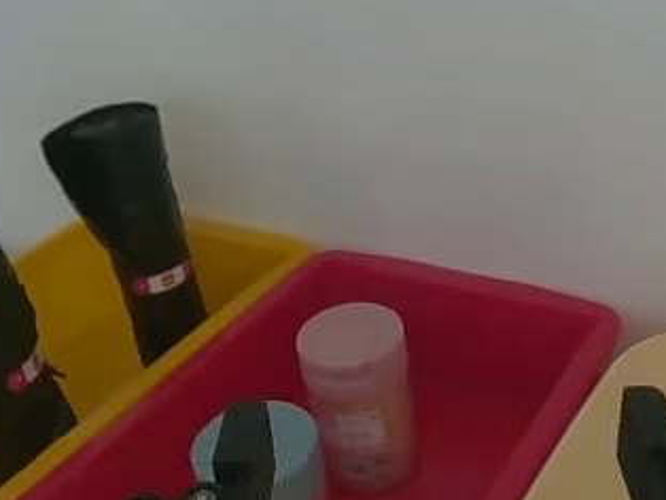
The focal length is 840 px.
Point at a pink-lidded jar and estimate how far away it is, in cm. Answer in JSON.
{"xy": [355, 361], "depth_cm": 36.3}
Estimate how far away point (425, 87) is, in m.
0.41
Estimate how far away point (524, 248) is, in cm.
42.1
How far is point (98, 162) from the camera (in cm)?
41.3
